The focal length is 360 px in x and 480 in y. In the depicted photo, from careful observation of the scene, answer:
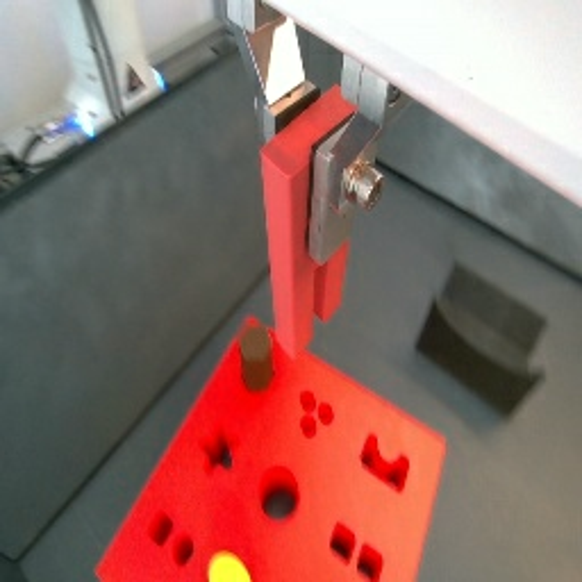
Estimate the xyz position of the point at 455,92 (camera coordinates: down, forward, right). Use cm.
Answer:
(-3.0, 6.9, 3.4)

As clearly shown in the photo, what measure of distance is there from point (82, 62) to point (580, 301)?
758 mm

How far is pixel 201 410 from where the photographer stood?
36.0cm

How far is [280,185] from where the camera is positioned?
0.398 feet

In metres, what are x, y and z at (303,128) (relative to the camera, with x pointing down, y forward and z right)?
(-0.044, 0.126, 0.007)

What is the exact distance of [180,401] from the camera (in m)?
0.419

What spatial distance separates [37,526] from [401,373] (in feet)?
1.337

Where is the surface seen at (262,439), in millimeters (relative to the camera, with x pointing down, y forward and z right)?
(107, 345, -21)

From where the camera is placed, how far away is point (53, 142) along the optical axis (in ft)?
1.914

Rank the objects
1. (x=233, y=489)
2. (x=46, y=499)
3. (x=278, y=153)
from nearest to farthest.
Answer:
(x=278, y=153), (x=233, y=489), (x=46, y=499)

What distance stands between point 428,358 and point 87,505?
405 mm

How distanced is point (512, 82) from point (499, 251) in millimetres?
550

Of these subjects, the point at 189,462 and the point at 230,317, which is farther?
the point at 230,317

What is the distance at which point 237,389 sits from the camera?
0.371m

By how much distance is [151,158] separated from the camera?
419mm

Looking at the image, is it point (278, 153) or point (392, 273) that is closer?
point (278, 153)

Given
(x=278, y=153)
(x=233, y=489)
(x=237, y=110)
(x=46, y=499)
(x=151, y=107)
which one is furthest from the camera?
(x=237, y=110)

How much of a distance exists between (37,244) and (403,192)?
522 millimetres

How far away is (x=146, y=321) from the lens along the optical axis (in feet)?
1.349

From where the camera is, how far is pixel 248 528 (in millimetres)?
307

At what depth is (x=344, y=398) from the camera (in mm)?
365

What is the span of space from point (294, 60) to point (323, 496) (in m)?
0.278

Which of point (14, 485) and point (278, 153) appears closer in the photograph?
point (278, 153)
